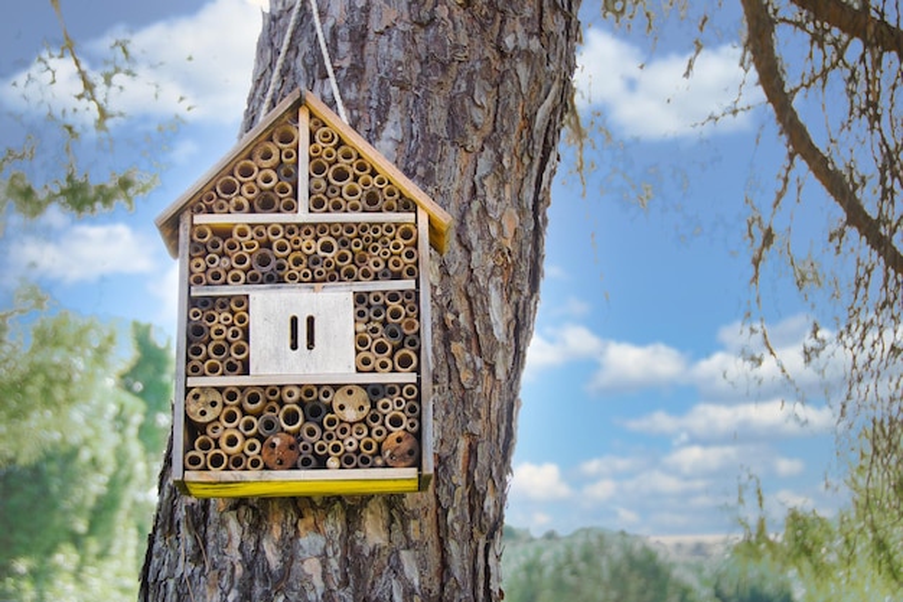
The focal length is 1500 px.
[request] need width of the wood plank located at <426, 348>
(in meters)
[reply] 0.01 meters
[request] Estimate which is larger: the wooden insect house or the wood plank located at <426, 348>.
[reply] The wooden insect house is bigger in reality.
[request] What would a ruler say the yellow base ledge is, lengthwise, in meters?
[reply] Roughly 0.25 meters at its longest.
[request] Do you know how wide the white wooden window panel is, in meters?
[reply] Maybe 0.11 meters.
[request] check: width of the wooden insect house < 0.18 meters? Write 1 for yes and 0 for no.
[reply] 0
